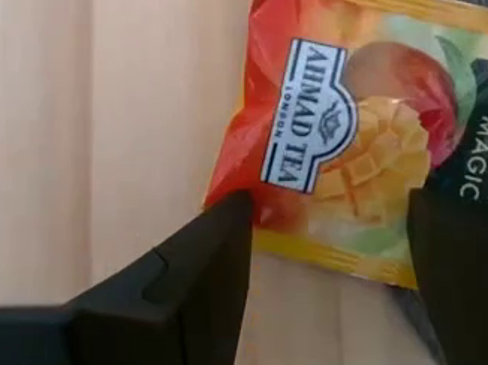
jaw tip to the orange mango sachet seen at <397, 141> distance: 2 centimeters
